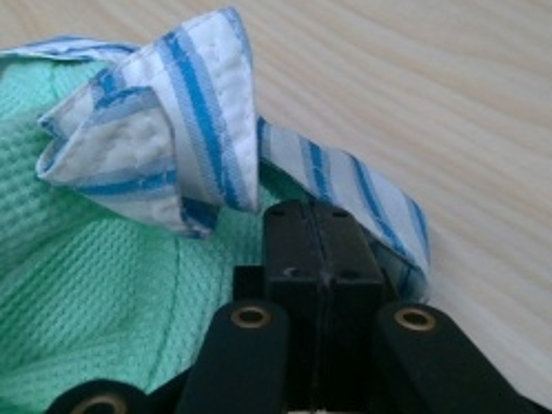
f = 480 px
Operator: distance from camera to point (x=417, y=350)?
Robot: Approximately 6.3cm
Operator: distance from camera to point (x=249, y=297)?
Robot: Approximately 7.9cm
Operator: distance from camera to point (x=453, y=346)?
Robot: Approximately 6.4cm
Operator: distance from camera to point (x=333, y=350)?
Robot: Approximately 7.6cm
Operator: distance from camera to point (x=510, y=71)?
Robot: Approximately 16.8cm
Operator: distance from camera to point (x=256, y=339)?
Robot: Approximately 6.5cm
